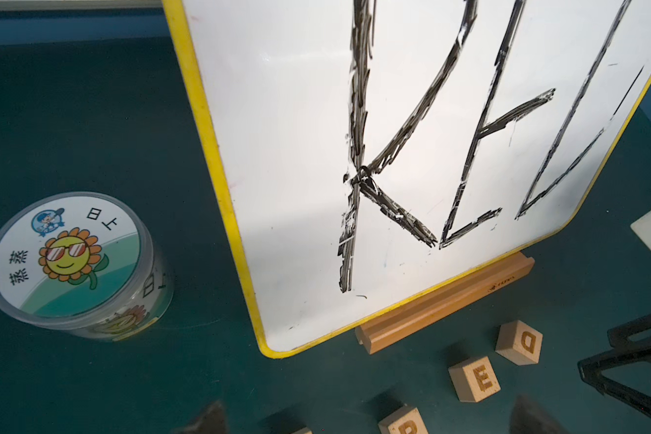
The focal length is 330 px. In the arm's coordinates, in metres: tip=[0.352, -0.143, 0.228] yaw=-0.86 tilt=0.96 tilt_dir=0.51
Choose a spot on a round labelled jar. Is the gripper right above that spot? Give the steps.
Round labelled jar: at (78, 276)
Spot straight below the gripper: (299, 397)
Error right in the image ≈ -0.146 m
Error up in the image ≈ 0.064 m
Image right, in the arm's axes = (cos(yaw), sin(yaw)) = (cos(-0.86), sin(-0.86)) = (0.652, -0.758)
Image up, in the arm's axes = (-sin(yaw), cos(yaw)) = (0.758, 0.652)
Move = error right × image right + error up × image up = -0.146 × (0.652, -0.758) + 0.064 × (0.758, 0.652) = (-0.047, 0.152) m
New position = tip + move = (0.352, -0.143) + (-0.047, 0.152) = (0.305, 0.009) m
Distance to move = √((-0.047)² + 0.152²) = 0.159 m
Lined up (within 0.02 m)? 0.159 ≥ 0.02, so no
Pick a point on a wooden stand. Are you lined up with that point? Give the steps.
Wooden stand: at (389, 328)
Spot straight below the gripper: (299, 397)
Error right in the image ≈ 0.064 m
Error up in the image ≈ 0.047 m
Image right, in the arm's axes = (cos(yaw), sin(yaw)) = (cos(-0.86), sin(-0.86)) = (0.652, -0.758)
Image up, in the arm's axes = (-sin(yaw), cos(yaw)) = (0.758, 0.652)
Move = error right × image right + error up × image up = 0.064 × (0.652, -0.758) + 0.047 × (0.758, 0.652) = (0.077, -0.018) m
New position = tip + move = (0.352, -0.143) + (0.077, -0.018) = (0.429, -0.161) m
Distance to move = √(0.077² + (-0.018)²) = 0.079 m
Lined up (within 0.02 m)? 0.079 ≥ 0.02, so no
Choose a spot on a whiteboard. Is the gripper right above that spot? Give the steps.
Whiteboard: at (419, 58)
Spot straight below the gripper: (299, 397)
Error right in the image ≈ 0.026 m
Error up in the image ≈ 0.135 m
Image right, in the arm's axes = (cos(yaw), sin(yaw)) = (cos(-0.86), sin(-0.86)) = (0.652, -0.758)
Image up, in the arm's axes = (-sin(yaw), cos(yaw)) = (0.758, 0.652)
Move = error right × image right + error up × image up = 0.026 × (0.652, -0.758) + 0.135 × (0.758, 0.652) = (0.119, 0.068) m
New position = tip + move = (0.352, -0.143) + (0.119, 0.068) = (0.471, -0.075) m
Distance to move = √(0.119² + 0.068²) = 0.137 m
Lined up (within 0.02 m)? 0.137 ≥ 0.02, so no
